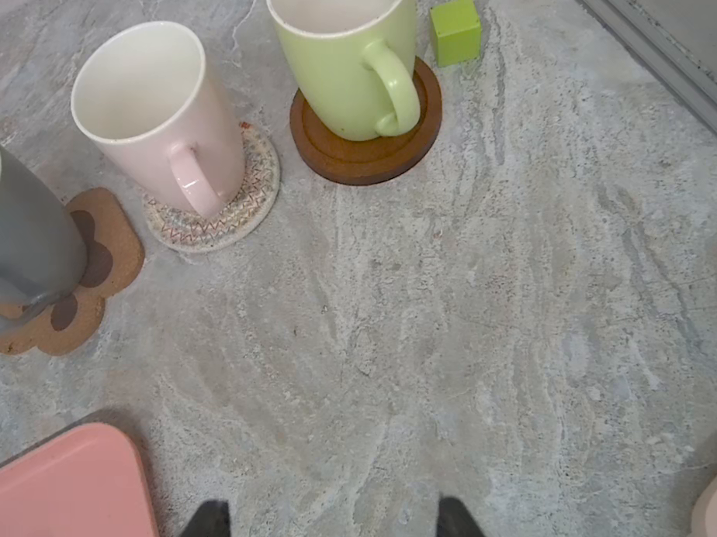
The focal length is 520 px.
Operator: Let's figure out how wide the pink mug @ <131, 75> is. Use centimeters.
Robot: 7.1cm
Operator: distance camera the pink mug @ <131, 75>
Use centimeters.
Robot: 32.2cm
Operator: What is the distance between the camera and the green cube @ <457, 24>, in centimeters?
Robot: 36.0cm
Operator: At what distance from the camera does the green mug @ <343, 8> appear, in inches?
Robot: 13.1in
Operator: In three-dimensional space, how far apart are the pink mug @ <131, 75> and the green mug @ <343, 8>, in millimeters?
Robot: 138mm
